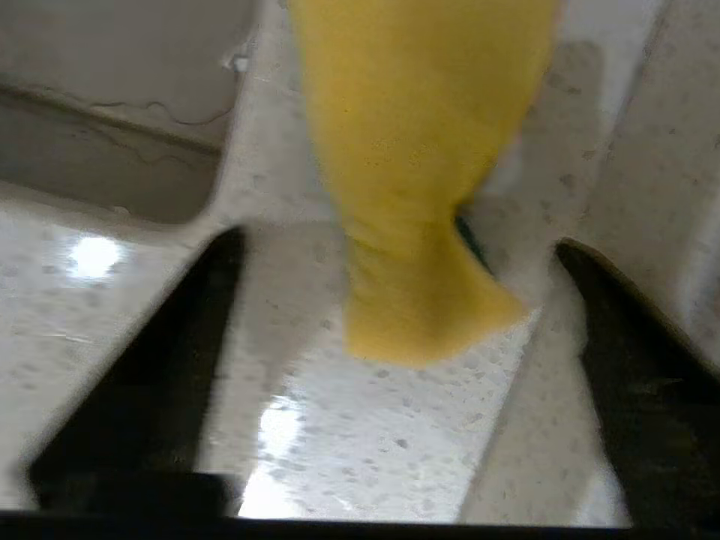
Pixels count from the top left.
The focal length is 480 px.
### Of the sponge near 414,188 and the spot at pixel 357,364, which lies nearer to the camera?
The sponge near 414,188 is in front.

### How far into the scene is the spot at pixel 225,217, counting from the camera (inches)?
Roughly 5.2 inches.

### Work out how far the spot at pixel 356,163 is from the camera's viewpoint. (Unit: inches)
Somewhere near 4.5 inches.

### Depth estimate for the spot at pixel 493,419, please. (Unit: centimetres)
About 15.3 centimetres.

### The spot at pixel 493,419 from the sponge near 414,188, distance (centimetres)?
Around 8.2 centimetres.

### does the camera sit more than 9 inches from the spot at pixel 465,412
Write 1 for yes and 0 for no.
0

